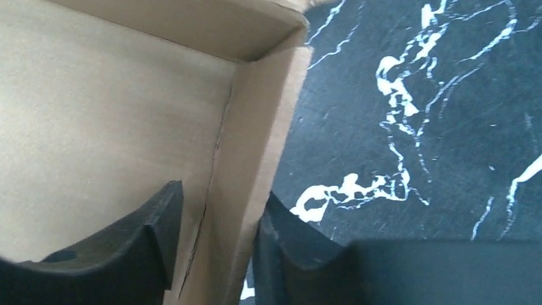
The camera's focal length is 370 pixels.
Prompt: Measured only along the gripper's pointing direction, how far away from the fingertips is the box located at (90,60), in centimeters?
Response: 4.1 cm.

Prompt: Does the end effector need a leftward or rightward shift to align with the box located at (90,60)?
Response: Left.

